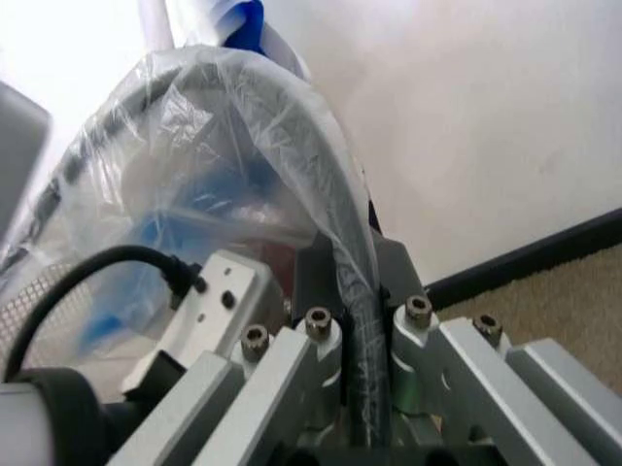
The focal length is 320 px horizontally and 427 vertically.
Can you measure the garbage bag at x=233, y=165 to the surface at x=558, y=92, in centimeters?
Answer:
around 40.9 centimeters
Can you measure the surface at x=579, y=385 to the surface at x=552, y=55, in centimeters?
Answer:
around 39.6 centimeters
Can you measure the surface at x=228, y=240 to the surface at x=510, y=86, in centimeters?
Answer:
around 36.7 centimeters
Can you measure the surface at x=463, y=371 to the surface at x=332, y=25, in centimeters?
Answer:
around 32.5 centimeters
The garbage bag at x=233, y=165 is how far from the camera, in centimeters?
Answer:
around 14.7 centimeters
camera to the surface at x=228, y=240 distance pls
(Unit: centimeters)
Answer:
around 16.2 centimeters
